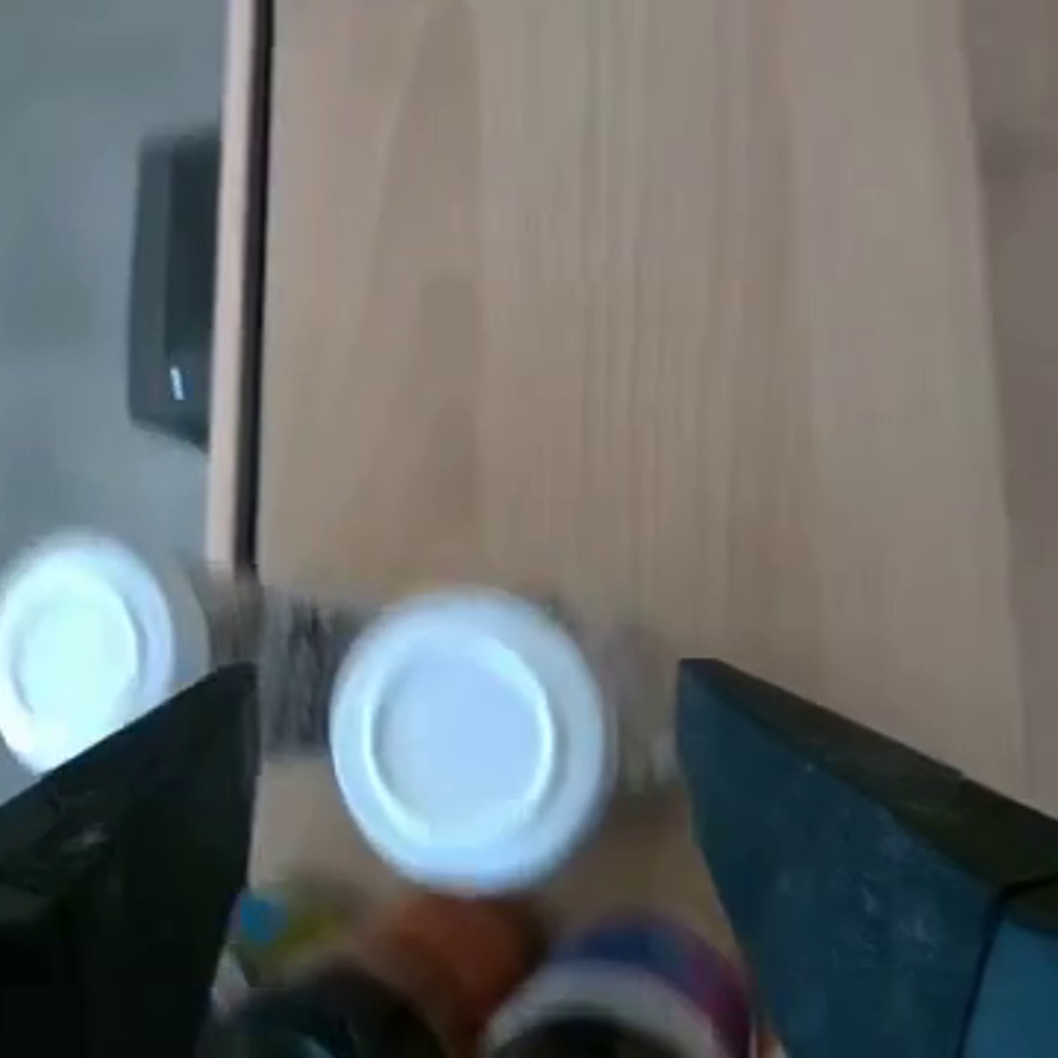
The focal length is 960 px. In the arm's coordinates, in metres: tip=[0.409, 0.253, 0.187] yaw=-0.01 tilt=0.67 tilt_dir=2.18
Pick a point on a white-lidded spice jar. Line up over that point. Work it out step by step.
White-lidded spice jar: at (456, 736)
Going straight down, the gripper lands at: (558, 704)
Gap right in the picture ≈ -0.017 m
Gap up in the picture ≈ -0.004 m
Picture right, in the arm's axes = (cos(yaw), sin(yaw)) = (cos(-0.01), sin(-0.01)) = (1.000, -0.010)
Picture up, in the arm's axes = (-sin(yaw), cos(yaw)) = (0.010, 1.000)
Move = gap right * picture right + gap up * picture up = -0.017 * (1.000, -0.010) + (-0.004) * (0.010, 1.000) = (-0.017, -0.004) m
New position = tip + move = (0.409, 0.253) + (-0.017, -0.004) = (0.392, 0.249) m
Length of the move = sqrt((-0.017)^2 + (-0.004)^2) = 0.017 m
Lined up before moving (within 0.02 m)? 0.017 < 0.02, so yes
